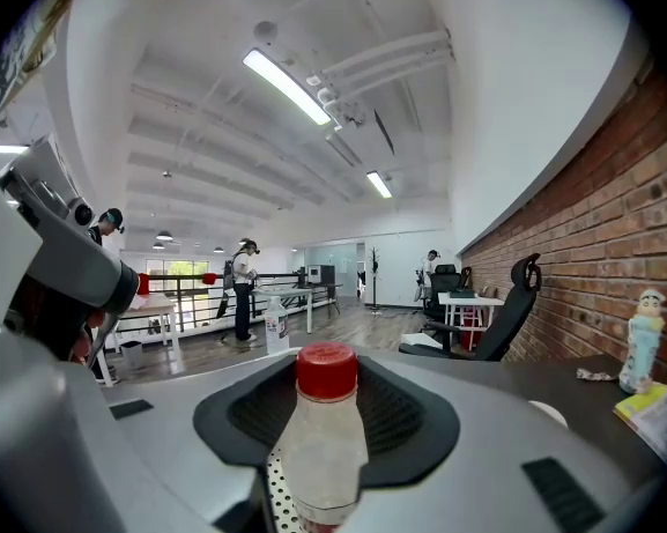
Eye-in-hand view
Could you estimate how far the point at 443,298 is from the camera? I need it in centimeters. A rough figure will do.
164cm, roughly.
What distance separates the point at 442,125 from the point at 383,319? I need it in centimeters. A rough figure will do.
roughly 377cm
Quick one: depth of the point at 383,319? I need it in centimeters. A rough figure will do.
374cm.
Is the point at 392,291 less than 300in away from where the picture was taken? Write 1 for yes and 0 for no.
1
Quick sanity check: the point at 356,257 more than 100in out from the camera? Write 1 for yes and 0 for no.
1
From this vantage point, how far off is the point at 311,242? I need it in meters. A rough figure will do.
I'd estimate 6.17m.
